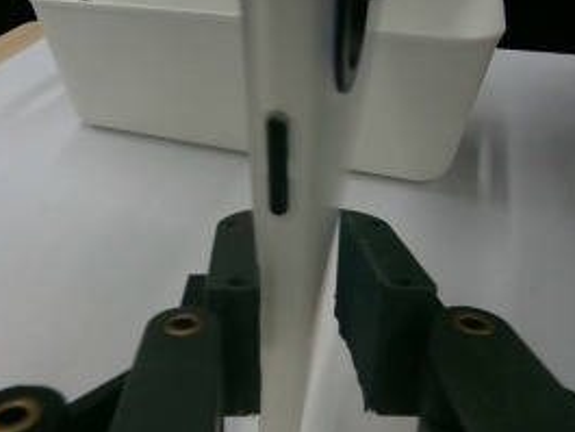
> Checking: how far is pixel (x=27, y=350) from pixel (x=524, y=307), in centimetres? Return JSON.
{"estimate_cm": 23.6}
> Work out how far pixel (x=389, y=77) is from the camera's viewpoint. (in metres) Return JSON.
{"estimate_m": 0.253}
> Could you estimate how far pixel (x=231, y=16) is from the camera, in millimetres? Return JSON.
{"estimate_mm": 252}
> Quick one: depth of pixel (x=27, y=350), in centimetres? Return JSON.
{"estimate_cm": 20.8}
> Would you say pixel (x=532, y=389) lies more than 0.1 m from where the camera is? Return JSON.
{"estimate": false}
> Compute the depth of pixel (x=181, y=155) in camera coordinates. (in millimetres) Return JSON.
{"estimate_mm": 323}
